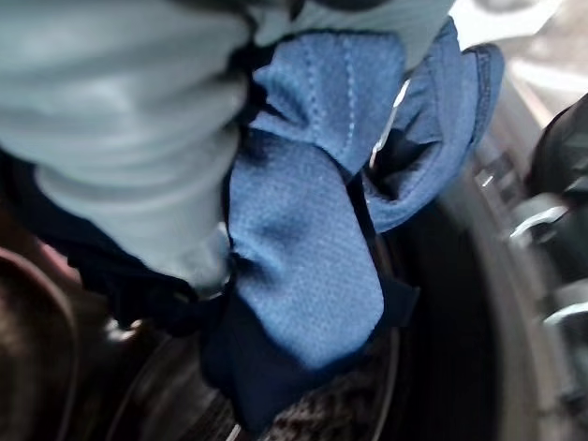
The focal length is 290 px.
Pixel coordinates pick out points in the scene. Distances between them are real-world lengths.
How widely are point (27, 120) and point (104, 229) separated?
23 millimetres

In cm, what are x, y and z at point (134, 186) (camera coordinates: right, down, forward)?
(-3.0, -0.6, 5.4)

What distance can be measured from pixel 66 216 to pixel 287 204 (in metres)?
0.053

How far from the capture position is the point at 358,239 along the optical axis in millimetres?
70

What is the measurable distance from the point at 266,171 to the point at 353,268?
0.031 metres

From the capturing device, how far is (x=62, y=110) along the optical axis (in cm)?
4.1

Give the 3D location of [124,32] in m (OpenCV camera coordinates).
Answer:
(-0.020, -0.022, 0.034)

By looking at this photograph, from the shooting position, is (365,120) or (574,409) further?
(574,409)

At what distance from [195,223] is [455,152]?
11.1 centimetres

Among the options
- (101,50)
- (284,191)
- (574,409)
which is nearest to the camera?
(101,50)

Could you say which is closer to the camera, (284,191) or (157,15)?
(157,15)

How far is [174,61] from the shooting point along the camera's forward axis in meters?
0.040

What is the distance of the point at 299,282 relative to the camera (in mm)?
70

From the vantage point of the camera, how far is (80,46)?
34 mm

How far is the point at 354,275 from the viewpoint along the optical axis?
7.2cm

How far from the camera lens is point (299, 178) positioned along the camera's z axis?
64mm

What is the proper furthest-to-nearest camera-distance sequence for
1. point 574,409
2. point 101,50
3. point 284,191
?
point 574,409 → point 284,191 → point 101,50

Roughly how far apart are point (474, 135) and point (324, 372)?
0.132m

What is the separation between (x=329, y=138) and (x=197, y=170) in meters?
0.028

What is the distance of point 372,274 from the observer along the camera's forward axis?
7.3 cm

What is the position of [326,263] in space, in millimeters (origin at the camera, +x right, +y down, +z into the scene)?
(8, 10, 69)

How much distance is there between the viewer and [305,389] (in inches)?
3.09

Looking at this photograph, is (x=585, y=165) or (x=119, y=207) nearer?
(x=119, y=207)
